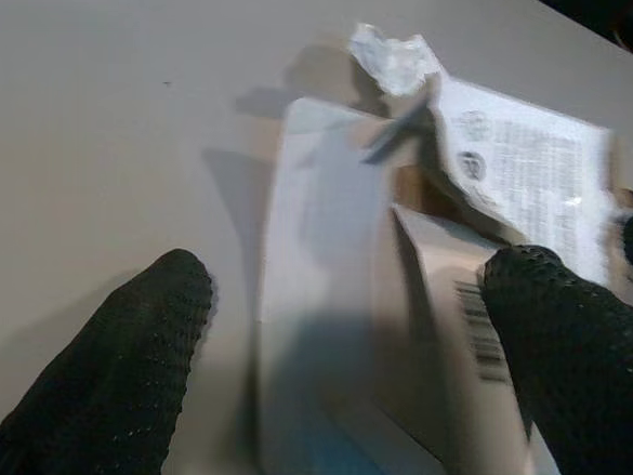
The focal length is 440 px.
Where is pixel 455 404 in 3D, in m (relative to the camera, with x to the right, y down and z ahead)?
(0.027, 0.032, 0.086)

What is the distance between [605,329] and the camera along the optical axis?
6.8cm

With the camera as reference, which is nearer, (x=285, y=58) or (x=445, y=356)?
(x=445, y=356)

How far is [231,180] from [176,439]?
0.074 m

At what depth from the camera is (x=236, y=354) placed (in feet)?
0.332

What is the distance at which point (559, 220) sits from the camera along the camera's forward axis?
0.431 feet

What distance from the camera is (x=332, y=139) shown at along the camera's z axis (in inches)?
5.34

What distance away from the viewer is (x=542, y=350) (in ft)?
0.248

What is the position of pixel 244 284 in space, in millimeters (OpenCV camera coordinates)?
(-19, 12, 113)

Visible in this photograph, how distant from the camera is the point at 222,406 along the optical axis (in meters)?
0.094

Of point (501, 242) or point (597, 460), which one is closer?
point (597, 460)

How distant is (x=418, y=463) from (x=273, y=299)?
0.049m

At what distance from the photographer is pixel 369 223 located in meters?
0.123

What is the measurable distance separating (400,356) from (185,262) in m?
0.053

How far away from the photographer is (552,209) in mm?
131

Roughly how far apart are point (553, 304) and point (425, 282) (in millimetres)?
29

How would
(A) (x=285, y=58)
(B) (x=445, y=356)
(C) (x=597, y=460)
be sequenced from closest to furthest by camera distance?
(C) (x=597, y=460) → (B) (x=445, y=356) → (A) (x=285, y=58)

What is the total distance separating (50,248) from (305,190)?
6.6cm

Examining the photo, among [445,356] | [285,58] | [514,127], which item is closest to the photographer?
[445,356]

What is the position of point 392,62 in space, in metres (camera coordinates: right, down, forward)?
(0.031, -0.073, 0.183)

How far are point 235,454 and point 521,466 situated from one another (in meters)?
0.056

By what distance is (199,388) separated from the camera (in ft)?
0.309

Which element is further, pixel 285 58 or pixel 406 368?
pixel 285 58
